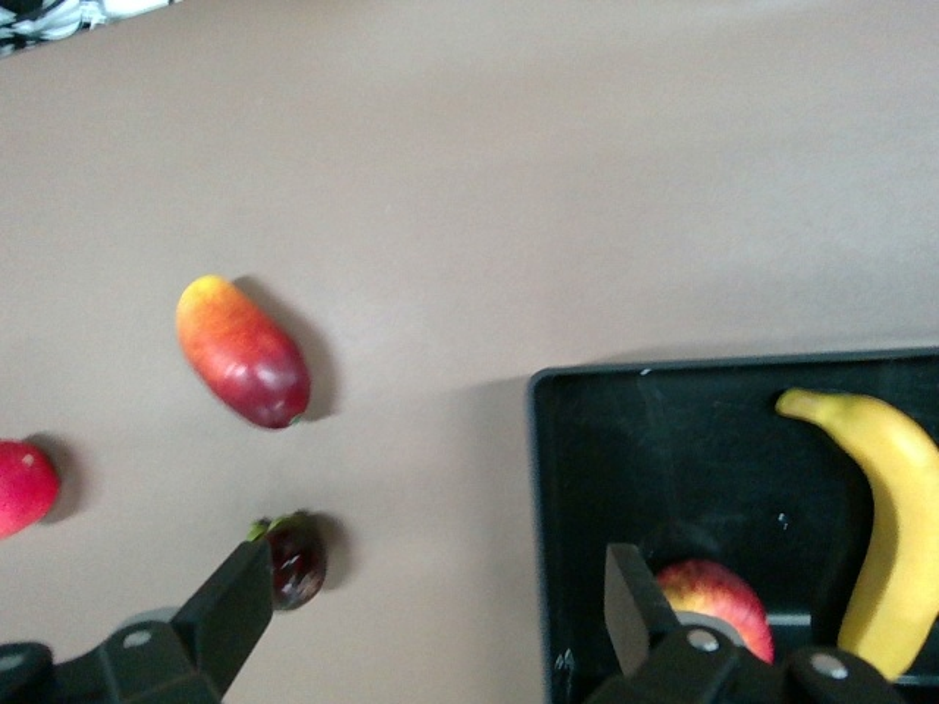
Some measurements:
Input: To get the tool pointing straight at the apple at [706, 587], which way do I go and by how much?
A) right: 0.15 m, down: 0.09 m B) left: 0.15 m, down: 0.09 m C) left: 0.15 m, up: 0.09 m D) right: 0.15 m, up: 0.09 m
Output: A)
Input: If the hand keeps moving straight where it points, how far until the fingertips are level with the banana at [891, 612]?
A) 0.17 m B) 0.08 m
Output: A)
Input: From the hand camera, give the banana at [891, 612]'s vertical offset from the gripper centerline.
A) up: 0.10 m B) down: 0.10 m
Output: B)
